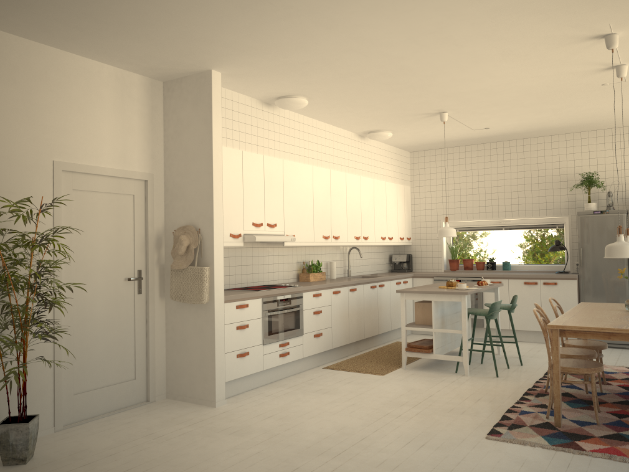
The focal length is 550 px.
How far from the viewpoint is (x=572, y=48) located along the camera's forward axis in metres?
4.41

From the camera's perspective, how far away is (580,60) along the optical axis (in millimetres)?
4697

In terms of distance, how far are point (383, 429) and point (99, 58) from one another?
365cm

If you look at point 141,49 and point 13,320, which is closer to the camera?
point 13,320

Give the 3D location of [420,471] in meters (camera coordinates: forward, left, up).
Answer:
(3.28, -0.63, -1.40)

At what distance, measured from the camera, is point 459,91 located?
5573 mm

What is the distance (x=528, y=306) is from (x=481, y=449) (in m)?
4.34

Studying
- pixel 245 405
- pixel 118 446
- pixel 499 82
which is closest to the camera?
pixel 118 446

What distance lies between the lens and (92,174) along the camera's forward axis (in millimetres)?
4466

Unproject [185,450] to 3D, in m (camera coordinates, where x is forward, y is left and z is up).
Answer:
(3.70, 0.86, -1.43)

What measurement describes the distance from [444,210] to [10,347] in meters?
6.61

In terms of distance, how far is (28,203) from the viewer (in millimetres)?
4002

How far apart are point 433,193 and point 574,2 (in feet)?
17.5

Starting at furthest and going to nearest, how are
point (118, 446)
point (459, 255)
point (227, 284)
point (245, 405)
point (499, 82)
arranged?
point (459, 255)
point (227, 284)
point (499, 82)
point (245, 405)
point (118, 446)

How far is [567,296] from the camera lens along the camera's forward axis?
23.8 feet

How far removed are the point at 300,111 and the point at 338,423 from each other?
11.6 feet

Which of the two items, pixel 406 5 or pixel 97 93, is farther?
pixel 97 93

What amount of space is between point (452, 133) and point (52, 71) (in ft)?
17.2

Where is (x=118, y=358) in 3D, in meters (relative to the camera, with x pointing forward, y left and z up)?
(4.65, 1.65, -1.03)

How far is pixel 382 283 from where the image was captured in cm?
756

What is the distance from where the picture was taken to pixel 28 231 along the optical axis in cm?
399

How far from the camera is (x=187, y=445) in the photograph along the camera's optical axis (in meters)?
3.79

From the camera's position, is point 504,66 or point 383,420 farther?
point 504,66
